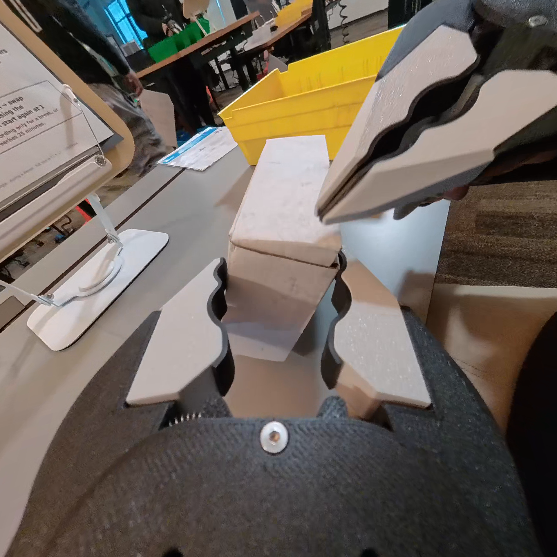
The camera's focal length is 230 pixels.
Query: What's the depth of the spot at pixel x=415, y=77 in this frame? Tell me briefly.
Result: 10.0cm, roughly.
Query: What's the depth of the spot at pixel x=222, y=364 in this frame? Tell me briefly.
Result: 7.1cm, roughly.
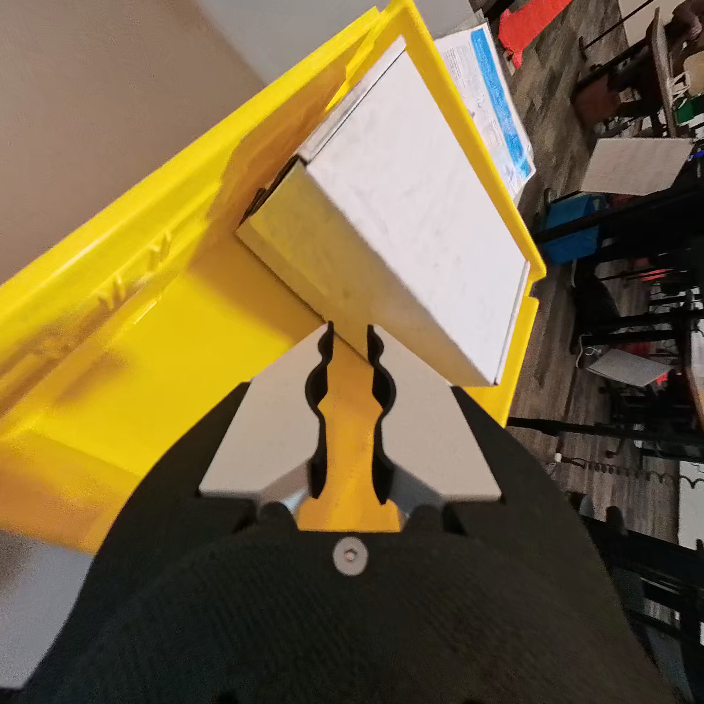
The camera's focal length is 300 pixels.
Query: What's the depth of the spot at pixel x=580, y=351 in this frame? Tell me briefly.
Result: 262.6cm, roughly.
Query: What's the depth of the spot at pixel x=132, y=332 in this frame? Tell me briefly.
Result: 15.9cm, roughly.
